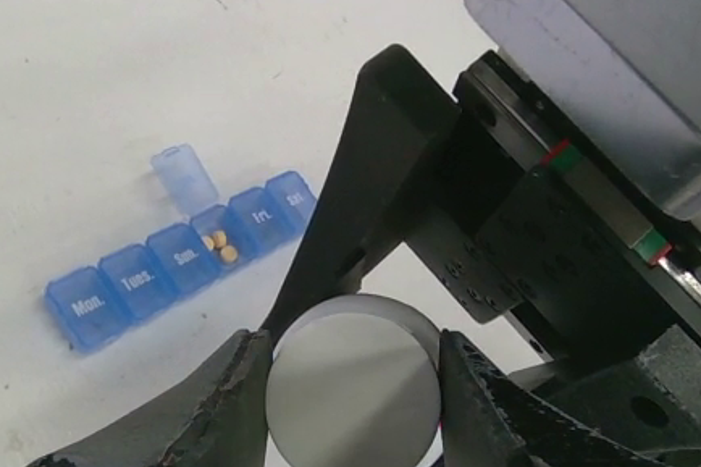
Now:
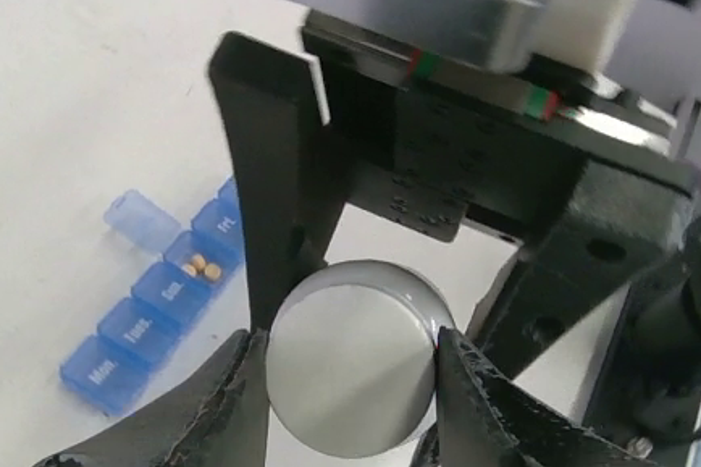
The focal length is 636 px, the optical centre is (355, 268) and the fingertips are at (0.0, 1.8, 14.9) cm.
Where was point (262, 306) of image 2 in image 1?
[285, 310]
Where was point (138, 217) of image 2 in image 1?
[182, 172]
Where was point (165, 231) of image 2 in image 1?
[202, 197]
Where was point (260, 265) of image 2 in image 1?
[306, 270]
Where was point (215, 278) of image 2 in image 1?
[229, 261]
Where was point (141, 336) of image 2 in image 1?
[137, 287]
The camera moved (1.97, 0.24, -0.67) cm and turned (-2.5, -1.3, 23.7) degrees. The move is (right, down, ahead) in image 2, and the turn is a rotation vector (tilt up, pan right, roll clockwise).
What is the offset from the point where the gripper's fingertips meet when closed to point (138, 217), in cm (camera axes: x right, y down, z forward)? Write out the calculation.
In image 1: (182, 172)
Lens distortion: small
Corrected for the turn = (182, 172) rotated by (2.5, 1.3, -23.7) degrees = (167, 220)
Disparity in x = 167 - 138 = 29 px
Pixels from centre = 167 - 355 = -188 px
Depth = (focal length × move right - pixels from centre × move ahead) / disparity = (636 × 1.97 - (-188) × (-0.67)) / 29 = (1252.92 - 125.96) / 29 = 1126.96 / 29 = 38.9 cm
Right of the camera = (x - centre x) × depth / focal length = (138 - 355) × 38.9 / 636 = -13.3 cm
Down from the camera = (y - centre y) × depth / focal length = (217 - 268) × 38.9 / 636 = -3.1 cm
Offset = (right, down, depth) - fingertips = (-13.3, -3.1, 38.9) - (0.0, 1.8, 14.9) = (-13.3, -4.9, 24.0) cm
Between the fingers? no
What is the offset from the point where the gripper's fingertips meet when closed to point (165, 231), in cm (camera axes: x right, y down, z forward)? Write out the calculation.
In image 1: (202, 197)
Lens distortion: small
Corrected for the turn = (202, 197) rotated by (2.5, 1.3, -23.7) degrees = (195, 235)
Disparity in x = 195 - 165 = 30 px
Pixels from centre = 195 - 355 = -160 px
Depth = (focal length × move right - pixels from centre × move ahead) / disparity = (636 × 1.97 - (-160) × (-0.67)) / 30 = (1252.92 - 107.2) / 30 = 1145.72 / 30 = 38.2 cm
Right of the camera = (x - centre x) × depth / focal length = (165 - 355) × 38.2 / 636 = -11.4 cm
Down from the camera = (y - centre y) × depth / focal length = (231 - 268) × 38.2 / 636 = -2.2 cm
Offset = (right, down, depth) - fingertips = (-11.4, -2.2, 38.2) - (0.0, 1.8, 14.9) = (-11.4, -4.0, 23.3) cm
Between the fingers? no
